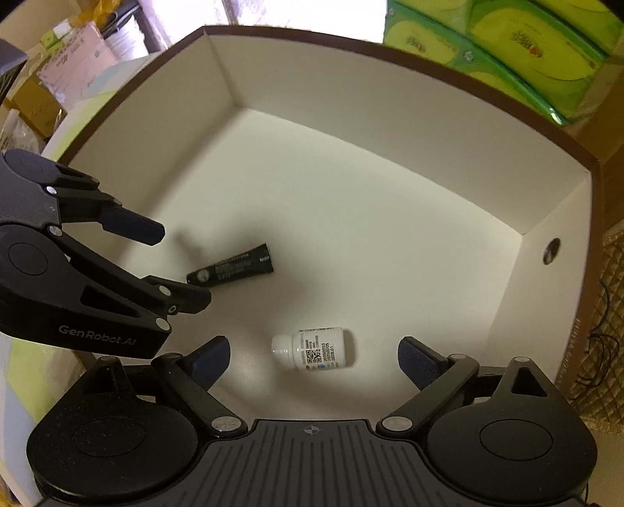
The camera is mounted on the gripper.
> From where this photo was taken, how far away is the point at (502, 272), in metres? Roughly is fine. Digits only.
0.21
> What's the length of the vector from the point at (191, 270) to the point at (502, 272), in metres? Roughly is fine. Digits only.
0.27
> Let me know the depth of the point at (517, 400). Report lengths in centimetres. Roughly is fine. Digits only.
6
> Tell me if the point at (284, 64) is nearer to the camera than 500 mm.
yes
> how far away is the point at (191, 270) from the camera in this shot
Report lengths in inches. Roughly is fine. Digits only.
10
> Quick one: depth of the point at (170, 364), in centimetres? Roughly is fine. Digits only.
8
